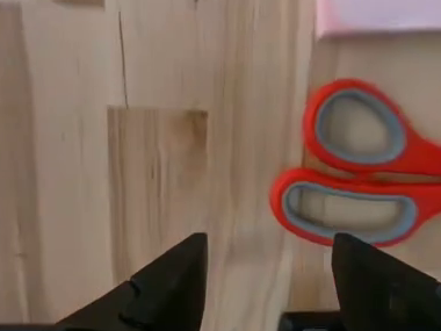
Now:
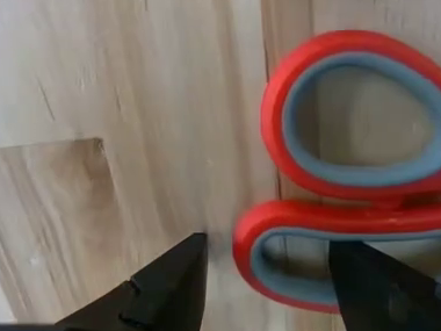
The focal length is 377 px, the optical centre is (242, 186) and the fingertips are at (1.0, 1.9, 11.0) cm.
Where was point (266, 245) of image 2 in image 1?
[290, 193]
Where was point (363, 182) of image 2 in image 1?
[353, 158]
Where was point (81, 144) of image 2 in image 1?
[194, 113]
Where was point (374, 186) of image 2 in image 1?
[357, 163]
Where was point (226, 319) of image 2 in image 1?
[255, 245]
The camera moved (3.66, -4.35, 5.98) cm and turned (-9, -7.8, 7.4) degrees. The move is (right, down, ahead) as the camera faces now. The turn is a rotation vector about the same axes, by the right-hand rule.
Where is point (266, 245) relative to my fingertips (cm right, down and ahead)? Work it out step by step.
Match in image 1: (290, 193)
Lens distortion: small
Corrected for the turn = (290, 193) rotated by (9, 7.8, -7.4) degrees = (341, 123)
Shift in y = 123 - 245 = -122 px
Pixels from centre = 123 - 186 = -63 px
Depth = (focal length * move down - pixels from centre * move ahead) / shift = (377 * (-4.35) - (-63) * 5.98) / (-122) = (-1639.95 - (-376.74)) / (-122) = -1263.21 / (-122) = 10.4 cm
Right of the camera = (x - centre x) * depth / focal length = (266 - 242) * 10.4 / 377 = 0.7 cm
Down from the camera = (y - centre y) * depth / focal length = (245 - 186) * 10.4 / 377 = 1.6 cm
Offset = (right, down, depth) - fingertips = (0.7, 1.6, 10.4) - (1.0, 1.9, 11.0) = (-0.3, -0.3, -0.6) cm
Between the fingers? yes
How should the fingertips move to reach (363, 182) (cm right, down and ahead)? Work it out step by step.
Match in image 1: (353, 158)
Lens distortion: small
Corrected for the turn = (353, 158) rotated by (9, 7.8, -7.4) degrees = (407, 75)
Shift in y = 75 - 182 = -107 px
Pixels from centre = 75 - 186 = -111 px
Depth = (focal length * move down - pixels from centre * move ahead) / shift = (377 * (-4.35) - (-111) * 5.98) / (-107) = (-1639.95 - (-663.78)) / (-107) = -976.17 / (-107) = 9.1 cm
Right of the camera = (x - centre x) * depth / focal length = (363 - 242) * 9.1 / 377 = 2.9 cm
Down from the camera = (y - centre y) * depth / focal length = (182 - 186) * 9.1 / 377 = -0.1 cm
Offset = (right, down, depth) - fingertips = (2.9, -0.1, 9.1) - (1.0, 1.9, 11.0) = (1.9, -2.0, -1.9) cm
Between the fingers? no
